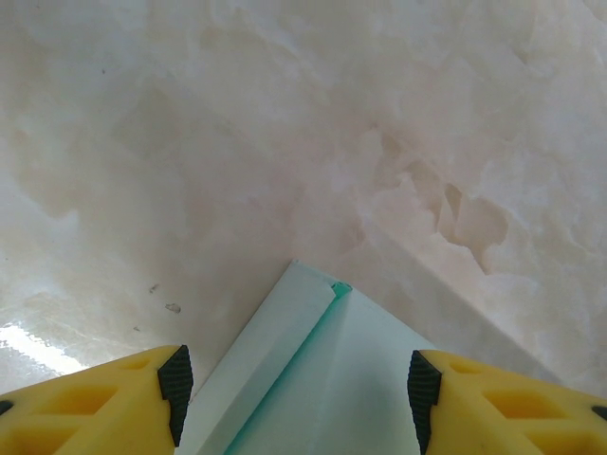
distance camera to the spot at pixel [512, 243] (millimetres): 171
distant one of the spot at pixel [245, 46], the spot at pixel [481, 180]: spot at pixel [481, 180]
the spot at pixel [292, 298] distance from lens (millimetres): 129
measured depth of the spot at pixel [211, 375] (millimetres): 135
depth to the spot at pixel [144, 330] (millimetres): 128
